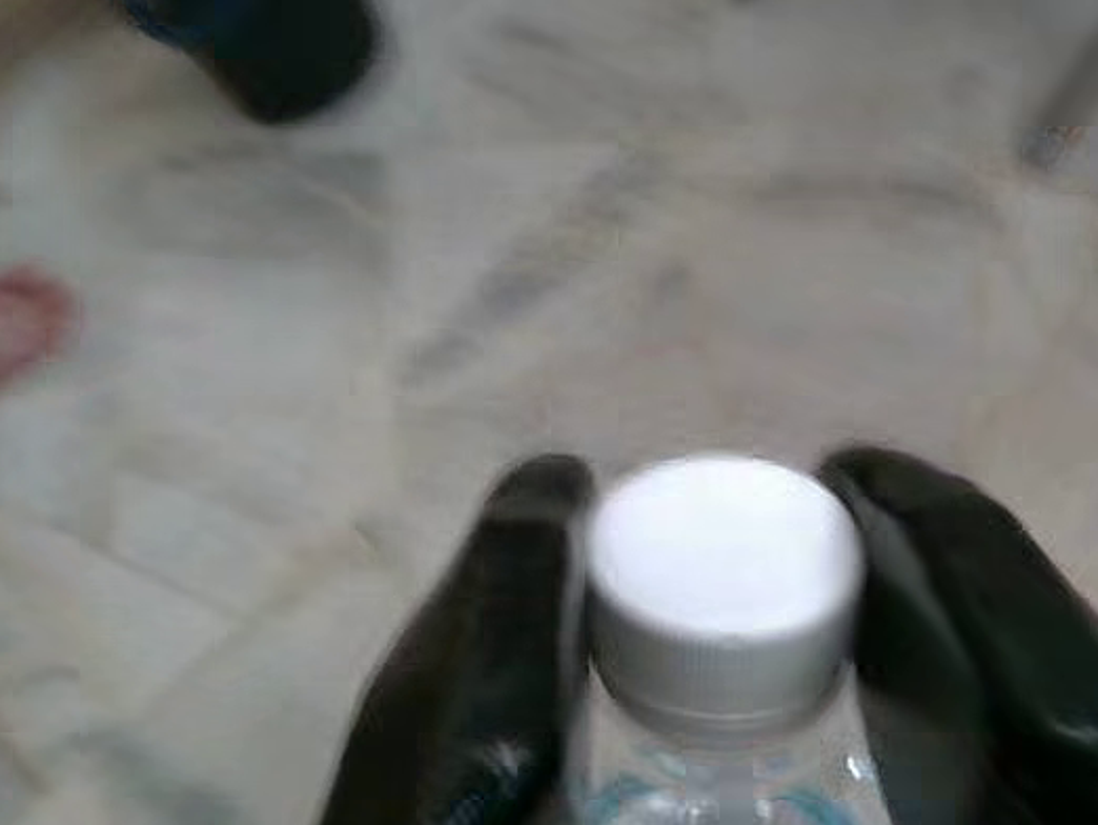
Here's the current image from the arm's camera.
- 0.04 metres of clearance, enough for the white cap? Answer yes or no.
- yes
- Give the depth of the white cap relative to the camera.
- 0.08 metres
